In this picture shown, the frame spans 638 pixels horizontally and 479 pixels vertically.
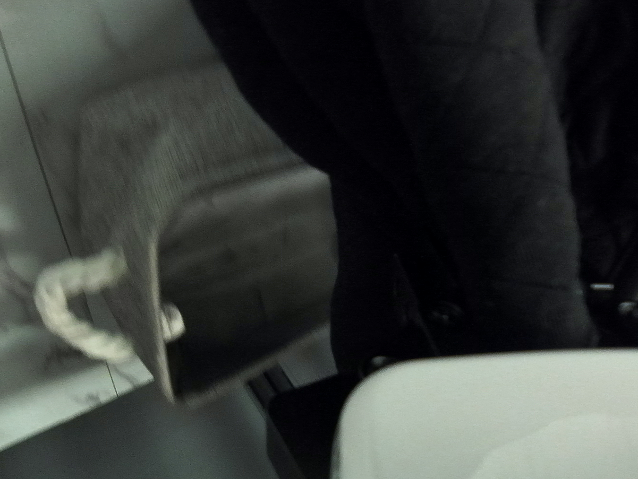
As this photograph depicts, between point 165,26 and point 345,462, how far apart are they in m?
0.287

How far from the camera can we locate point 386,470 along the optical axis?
6.6 centimetres

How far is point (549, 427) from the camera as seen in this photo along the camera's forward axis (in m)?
0.071

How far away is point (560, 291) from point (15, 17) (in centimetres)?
27.1

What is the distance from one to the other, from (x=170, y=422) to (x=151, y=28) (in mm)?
407

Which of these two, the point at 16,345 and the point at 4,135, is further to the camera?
the point at 16,345

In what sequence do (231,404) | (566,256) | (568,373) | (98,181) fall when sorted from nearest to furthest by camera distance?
(568,373)
(566,256)
(98,181)
(231,404)

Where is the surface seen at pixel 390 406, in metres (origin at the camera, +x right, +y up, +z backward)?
(0.010, -0.024, -0.074)

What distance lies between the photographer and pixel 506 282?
4.28 inches

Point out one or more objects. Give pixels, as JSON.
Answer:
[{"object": "grey woven basket", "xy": [213, 124]}]

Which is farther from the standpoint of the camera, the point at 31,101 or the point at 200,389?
the point at 200,389

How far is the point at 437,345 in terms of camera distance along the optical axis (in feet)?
0.349

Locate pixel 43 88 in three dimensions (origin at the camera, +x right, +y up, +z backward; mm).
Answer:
(-156, 86, -269)

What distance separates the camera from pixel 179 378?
35.9 centimetres

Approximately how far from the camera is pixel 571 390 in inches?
3.01

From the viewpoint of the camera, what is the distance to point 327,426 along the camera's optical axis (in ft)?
0.310

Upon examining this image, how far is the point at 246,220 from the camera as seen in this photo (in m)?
0.430

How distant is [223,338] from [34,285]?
0.152 meters
